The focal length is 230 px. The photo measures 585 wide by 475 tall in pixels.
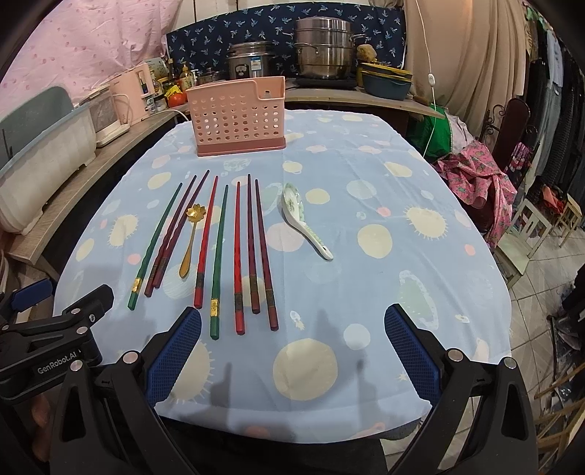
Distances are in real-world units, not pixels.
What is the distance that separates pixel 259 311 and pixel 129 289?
0.16m

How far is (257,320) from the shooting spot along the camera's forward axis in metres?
0.20

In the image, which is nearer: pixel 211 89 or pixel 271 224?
pixel 271 224

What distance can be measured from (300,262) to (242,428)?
0.562 ft

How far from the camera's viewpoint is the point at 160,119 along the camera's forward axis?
58.0cm

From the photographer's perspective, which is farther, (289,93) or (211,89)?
(289,93)

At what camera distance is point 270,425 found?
0.13 metres

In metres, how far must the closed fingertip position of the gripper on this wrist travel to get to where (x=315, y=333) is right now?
0.07

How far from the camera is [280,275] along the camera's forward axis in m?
0.23

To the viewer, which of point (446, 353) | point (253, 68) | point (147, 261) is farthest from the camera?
point (253, 68)

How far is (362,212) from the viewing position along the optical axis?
28.9 cm

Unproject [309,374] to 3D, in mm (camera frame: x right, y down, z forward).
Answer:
(12, 104, 161)

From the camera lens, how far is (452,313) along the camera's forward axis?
189 mm

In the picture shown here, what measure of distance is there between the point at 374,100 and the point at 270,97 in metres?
0.55

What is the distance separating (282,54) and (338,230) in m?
1.32

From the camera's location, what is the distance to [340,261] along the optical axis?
0.24 metres

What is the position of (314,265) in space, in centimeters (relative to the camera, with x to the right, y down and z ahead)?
(2.2, 2.1, 23.6)

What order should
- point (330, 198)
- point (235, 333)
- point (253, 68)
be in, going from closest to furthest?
point (235, 333) → point (330, 198) → point (253, 68)

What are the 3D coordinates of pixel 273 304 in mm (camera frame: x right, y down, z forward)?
(-19, 55, 205)

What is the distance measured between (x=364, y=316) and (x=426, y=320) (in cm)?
6.6

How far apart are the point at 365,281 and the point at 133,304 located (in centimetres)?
25.3

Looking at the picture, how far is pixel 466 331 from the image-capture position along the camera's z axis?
0.568 feet

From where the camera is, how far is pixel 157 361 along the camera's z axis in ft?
0.21

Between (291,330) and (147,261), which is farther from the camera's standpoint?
(147,261)

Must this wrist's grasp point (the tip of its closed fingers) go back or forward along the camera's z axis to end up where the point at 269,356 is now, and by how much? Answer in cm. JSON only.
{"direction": "forward", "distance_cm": 4.3}

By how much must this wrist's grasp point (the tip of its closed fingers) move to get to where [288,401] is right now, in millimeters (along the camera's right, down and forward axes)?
(-5, 85, 17)

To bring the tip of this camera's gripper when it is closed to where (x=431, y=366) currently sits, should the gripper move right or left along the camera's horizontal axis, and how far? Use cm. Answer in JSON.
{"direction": "right", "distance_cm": 4.8}
